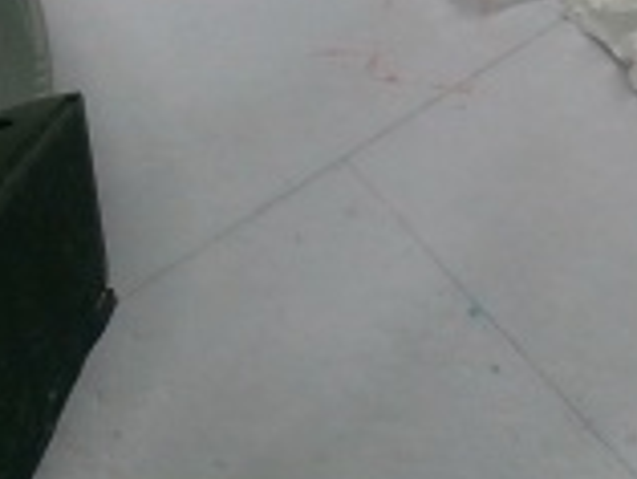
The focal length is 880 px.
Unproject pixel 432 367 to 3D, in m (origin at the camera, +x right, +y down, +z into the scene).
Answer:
(0.021, 0.024, 0.162)

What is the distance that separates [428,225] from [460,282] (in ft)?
0.046

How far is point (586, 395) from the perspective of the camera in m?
0.158

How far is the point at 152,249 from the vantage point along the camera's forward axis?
0.578 feet

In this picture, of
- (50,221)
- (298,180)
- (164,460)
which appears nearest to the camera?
(50,221)

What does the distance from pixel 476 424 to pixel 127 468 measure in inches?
2.42

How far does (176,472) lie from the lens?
6.07 inches

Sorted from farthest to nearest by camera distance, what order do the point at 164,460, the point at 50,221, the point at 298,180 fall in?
the point at 298,180, the point at 164,460, the point at 50,221

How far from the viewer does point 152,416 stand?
160 mm

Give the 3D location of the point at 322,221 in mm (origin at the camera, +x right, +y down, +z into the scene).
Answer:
(1, -4, 178)

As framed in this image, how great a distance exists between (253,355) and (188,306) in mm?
16

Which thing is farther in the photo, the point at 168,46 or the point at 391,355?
the point at 168,46

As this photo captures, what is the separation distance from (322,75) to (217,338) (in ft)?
0.214

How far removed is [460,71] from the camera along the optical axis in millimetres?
195

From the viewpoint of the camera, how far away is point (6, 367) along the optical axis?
3.29 inches

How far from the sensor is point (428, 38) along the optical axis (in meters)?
0.199

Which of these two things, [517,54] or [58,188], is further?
[517,54]

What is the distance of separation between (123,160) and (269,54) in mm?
41

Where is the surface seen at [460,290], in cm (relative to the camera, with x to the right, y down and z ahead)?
(2.8, 1.0, 16.9)

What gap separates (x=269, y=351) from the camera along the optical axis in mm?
165

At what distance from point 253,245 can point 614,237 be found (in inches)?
2.84

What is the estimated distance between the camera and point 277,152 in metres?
0.186

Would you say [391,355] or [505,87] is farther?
[505,87]
